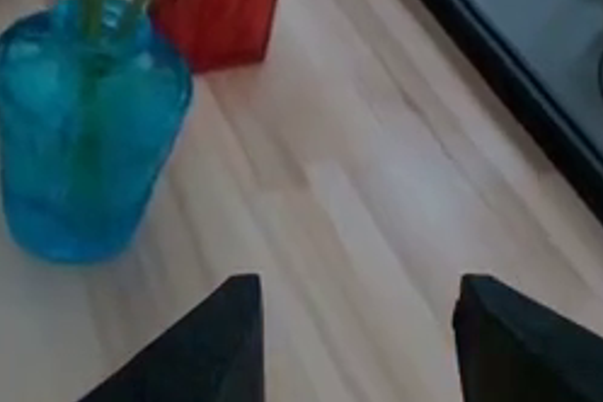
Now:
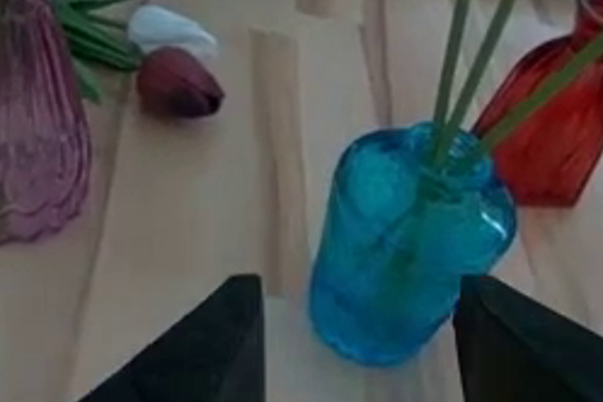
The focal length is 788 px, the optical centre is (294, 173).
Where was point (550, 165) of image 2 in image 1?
[231, 25]
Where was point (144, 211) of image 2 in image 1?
out of view
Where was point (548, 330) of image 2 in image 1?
on the gripper
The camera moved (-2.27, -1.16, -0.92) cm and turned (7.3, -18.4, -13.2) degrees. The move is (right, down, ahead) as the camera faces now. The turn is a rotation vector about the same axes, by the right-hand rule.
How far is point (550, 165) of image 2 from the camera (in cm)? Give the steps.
Same point in image 1: (231, 25)
Lens distortion: small
Without the rotation = (231, 25) rotated by (-7.3, 18.4, 13.2) degrees = (510, 143)
Parallax in x = 510 - 550 = -40 px
Pixels from centre = 510 - 294 = 216 px
Depth = (focal length · move right - pixels from centre · move ahead) / parallax = (788 · (-2.27) - 216 · (-0.92)) / (-40) = (-1788.76 - (-198.72)) / (-40) = -1590.04 / (-40) = 39.8 cm
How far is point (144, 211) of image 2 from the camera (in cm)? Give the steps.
Same point in image 1: out of view, so can't triangulate
Depth by eye ≈ 35.1 cm
